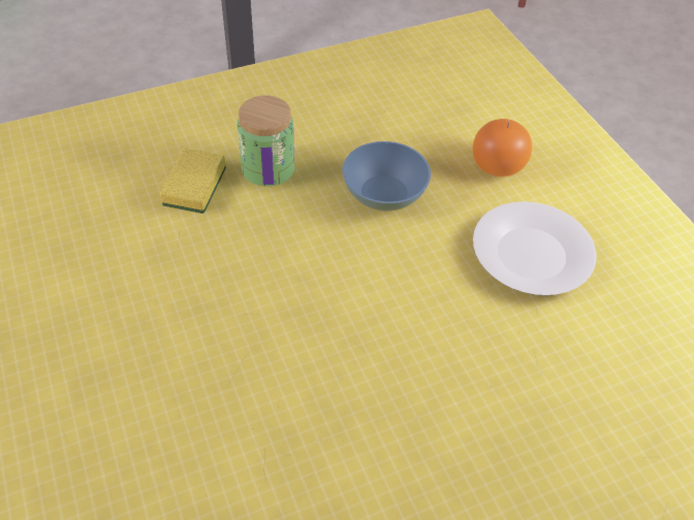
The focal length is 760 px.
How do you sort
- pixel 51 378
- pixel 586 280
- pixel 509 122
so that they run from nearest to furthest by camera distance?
pixel 51 378 → pixel 586 280 → pixel 509 122

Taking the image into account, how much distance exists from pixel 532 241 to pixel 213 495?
52.3cm

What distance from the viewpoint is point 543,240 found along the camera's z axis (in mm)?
1015

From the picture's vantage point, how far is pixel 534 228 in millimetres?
1028

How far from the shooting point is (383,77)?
123.0 cm

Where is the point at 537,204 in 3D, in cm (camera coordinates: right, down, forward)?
(25.9, -7.5, 103.7)

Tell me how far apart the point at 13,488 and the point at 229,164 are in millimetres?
520

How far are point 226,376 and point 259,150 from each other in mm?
312

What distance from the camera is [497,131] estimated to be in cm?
104.4

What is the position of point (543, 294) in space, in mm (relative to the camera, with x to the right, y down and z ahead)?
(242, 43, 941)

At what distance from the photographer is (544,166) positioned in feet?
3.645

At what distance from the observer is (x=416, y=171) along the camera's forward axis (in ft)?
3.486

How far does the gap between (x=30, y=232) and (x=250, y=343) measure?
348 millimetres

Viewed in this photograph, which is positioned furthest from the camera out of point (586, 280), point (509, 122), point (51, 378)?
point (509, 122)

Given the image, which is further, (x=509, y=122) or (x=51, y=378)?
(x=509, y=122)

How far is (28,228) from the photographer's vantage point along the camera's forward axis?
1.003 meters

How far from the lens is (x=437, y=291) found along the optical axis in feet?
3.152

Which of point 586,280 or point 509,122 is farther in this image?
point 509,122

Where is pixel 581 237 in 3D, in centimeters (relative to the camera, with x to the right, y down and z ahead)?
(30.9, -2.9, 100.5)

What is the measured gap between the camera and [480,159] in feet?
3.480

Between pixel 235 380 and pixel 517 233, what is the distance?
42.5cm

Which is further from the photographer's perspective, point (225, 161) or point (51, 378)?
point (225, 161)

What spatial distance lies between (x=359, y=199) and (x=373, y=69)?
330 millimetres
